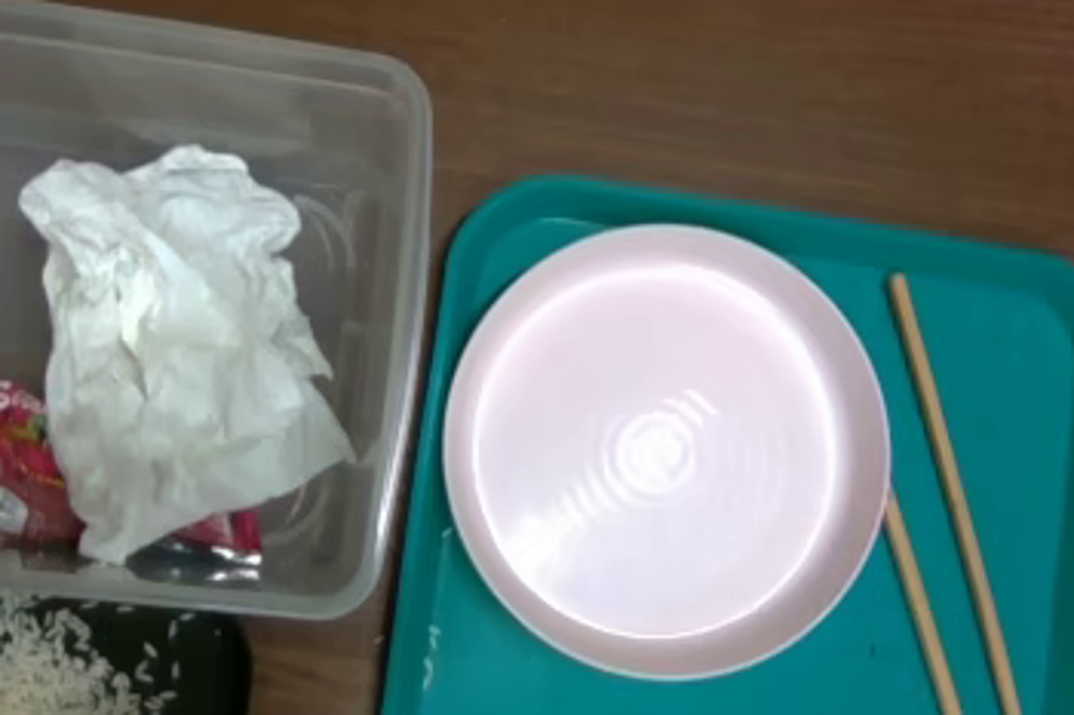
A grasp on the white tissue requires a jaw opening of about 9.8 centimetres.
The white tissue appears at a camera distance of 37.5 centimetres.
